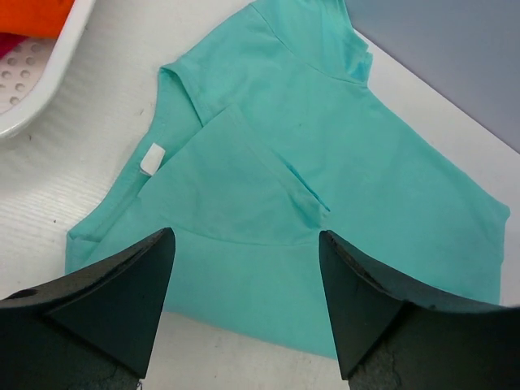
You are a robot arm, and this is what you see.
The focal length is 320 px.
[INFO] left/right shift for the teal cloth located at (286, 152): right: 3.4 centimetres
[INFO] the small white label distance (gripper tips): 17.6 centimetres
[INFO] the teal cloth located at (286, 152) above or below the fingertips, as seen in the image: above
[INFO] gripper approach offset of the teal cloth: 18.6 centimetres
